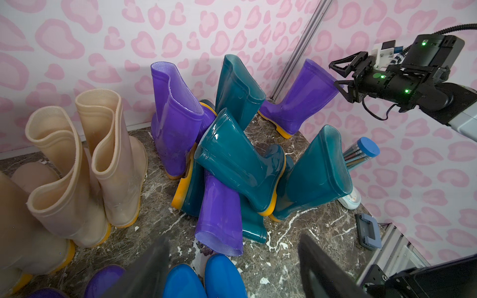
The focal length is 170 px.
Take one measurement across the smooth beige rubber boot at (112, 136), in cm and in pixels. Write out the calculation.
Physical size ≈ 28.1 cm
Edges: (101, 89), (134, 222)
Apparent size = sqrt((134 - 101)^2 + (222 - 89)^2) = 137 px
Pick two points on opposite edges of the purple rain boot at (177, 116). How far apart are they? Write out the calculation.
Physical size ≈ 27.4 cm
Edges: (177, 68), (177, 178)
Apparent size = 178 - 68 = 110 px
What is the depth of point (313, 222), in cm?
55.6
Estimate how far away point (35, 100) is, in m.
0.388
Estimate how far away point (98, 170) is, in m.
0.199
